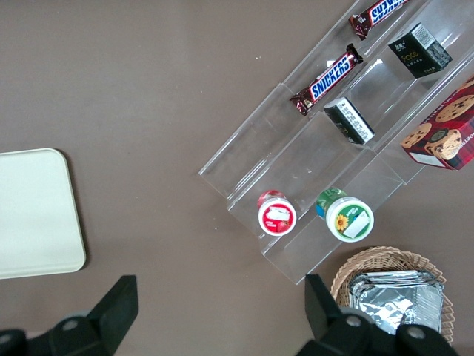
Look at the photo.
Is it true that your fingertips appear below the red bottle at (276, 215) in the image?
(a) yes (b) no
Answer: (a) yes
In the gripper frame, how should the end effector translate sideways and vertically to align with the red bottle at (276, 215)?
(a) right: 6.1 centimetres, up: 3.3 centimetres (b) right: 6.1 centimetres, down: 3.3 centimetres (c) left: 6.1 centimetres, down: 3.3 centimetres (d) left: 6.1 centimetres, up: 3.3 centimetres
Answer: (b) right: 6.1 centimetres, down: 3.3 centimetres
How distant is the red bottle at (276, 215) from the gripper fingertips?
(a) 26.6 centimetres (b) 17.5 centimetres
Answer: (a) 26.6 centimetres
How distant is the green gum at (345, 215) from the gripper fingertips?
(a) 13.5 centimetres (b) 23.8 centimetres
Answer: (b) 23.8 centimetres
